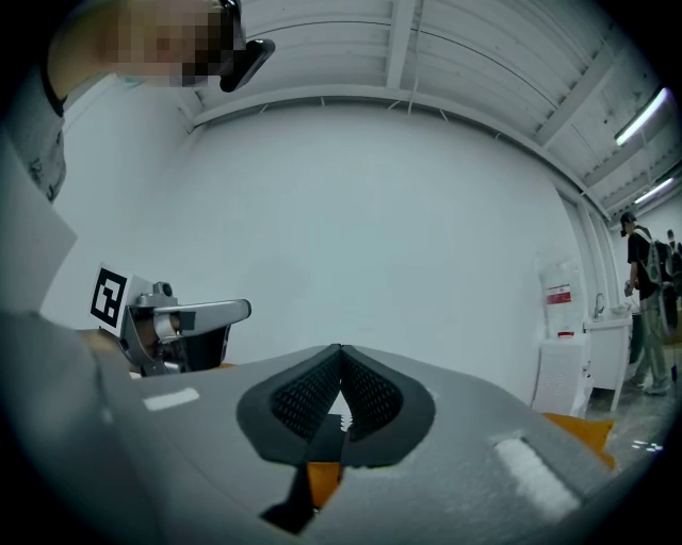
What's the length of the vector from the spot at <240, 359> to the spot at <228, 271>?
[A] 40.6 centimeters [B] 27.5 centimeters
A
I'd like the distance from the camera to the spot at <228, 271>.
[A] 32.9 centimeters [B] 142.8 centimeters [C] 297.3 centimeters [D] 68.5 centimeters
D
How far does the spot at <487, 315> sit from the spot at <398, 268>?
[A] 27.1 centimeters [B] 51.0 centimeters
B
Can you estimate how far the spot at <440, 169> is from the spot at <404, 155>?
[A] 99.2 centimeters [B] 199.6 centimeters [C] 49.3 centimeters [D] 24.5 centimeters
D
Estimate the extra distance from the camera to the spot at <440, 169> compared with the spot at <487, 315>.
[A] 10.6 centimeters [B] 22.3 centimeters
B
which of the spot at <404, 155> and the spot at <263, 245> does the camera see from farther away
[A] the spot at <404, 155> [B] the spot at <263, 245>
A
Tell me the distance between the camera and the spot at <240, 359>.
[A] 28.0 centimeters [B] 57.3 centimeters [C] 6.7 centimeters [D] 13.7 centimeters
B
